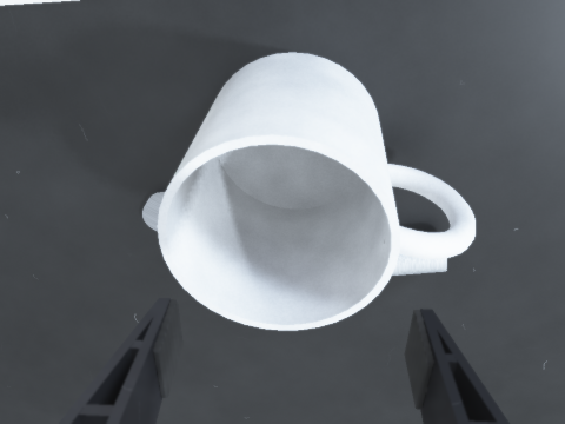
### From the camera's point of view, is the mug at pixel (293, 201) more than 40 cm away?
Nope.

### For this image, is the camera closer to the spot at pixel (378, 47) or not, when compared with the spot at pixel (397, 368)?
Yep.

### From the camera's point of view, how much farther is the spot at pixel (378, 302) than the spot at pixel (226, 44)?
Approximately 7.8 cm.

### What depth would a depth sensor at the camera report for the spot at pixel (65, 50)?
Approximately 22.6 cm.

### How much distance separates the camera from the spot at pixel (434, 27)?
Approximately 20.6 cm.

